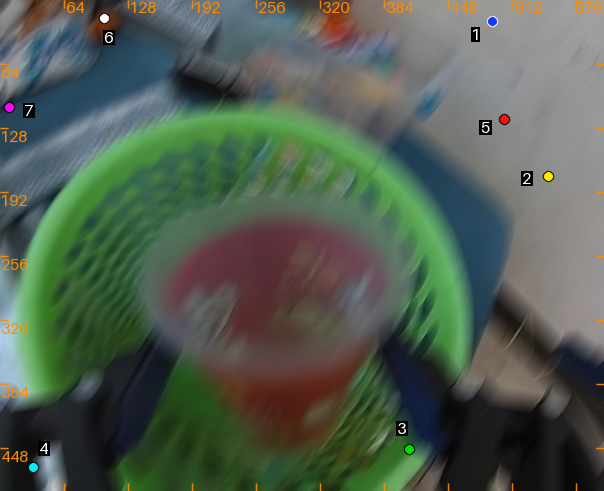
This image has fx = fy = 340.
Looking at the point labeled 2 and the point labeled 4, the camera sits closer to the point labeled 4.
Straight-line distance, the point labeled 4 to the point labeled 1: 77.1 centimeters.
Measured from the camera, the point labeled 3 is 16.0 centimeters away.
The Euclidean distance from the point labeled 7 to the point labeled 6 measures 38.4 centimeters.
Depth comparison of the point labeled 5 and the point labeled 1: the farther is the point labeled 5.
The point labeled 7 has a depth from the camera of 53.9 centimeters.
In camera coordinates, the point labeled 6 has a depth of 68.1 centimeters.
